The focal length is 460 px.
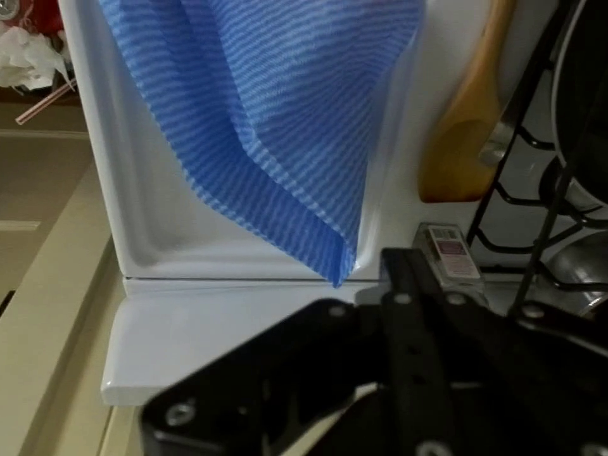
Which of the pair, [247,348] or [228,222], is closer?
[247,348]

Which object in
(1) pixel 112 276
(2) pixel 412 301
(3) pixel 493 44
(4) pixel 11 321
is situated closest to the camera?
(2) pixel 412 301

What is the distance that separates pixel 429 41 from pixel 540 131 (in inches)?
4.99

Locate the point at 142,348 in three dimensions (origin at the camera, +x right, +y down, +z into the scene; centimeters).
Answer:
(-15.4, 11.5, 44.6)

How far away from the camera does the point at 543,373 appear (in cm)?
8.9

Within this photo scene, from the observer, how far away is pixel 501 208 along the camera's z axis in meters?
0.455

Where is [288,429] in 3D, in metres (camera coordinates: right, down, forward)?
(-0.003, 0.045, 0.105)

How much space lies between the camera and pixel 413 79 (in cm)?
36.7

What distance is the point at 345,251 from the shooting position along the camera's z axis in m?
0.308

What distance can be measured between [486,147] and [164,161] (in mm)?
279

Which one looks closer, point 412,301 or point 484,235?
point 412,301

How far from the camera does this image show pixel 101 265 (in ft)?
2.046

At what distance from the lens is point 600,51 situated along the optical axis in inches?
10.60

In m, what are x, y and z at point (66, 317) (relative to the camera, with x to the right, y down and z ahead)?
(-0.278, 0.105, 0.550)

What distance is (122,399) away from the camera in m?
0.436

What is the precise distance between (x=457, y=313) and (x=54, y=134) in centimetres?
119.0

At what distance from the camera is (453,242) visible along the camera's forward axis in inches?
16.99

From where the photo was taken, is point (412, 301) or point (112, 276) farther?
point (112, 276)

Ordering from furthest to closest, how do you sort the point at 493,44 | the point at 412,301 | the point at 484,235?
the point at 484,235, the point at 493,44, the point at 412,301

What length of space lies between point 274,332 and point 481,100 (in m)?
0.310

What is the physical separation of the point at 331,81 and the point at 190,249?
241 millimetres

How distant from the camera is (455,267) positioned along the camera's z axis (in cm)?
40.3

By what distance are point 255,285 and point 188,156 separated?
232mm
